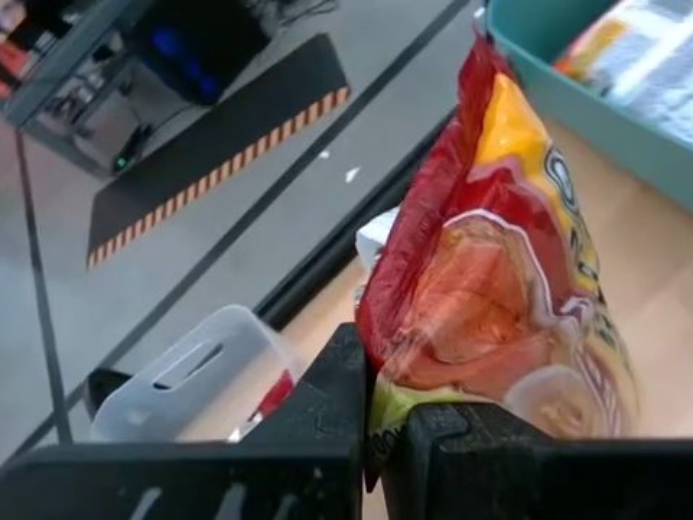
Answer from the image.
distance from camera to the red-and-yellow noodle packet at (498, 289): 88 millimeters
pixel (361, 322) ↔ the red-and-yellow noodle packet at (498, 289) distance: 27 millimeters
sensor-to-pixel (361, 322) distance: 94 millimeters
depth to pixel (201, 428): 348 millimeters
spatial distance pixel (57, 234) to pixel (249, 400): 2495 millimeters
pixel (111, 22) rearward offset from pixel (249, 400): 1583 millimeters
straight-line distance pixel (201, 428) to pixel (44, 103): 2227 millimeters
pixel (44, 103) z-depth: 2011 millimeters
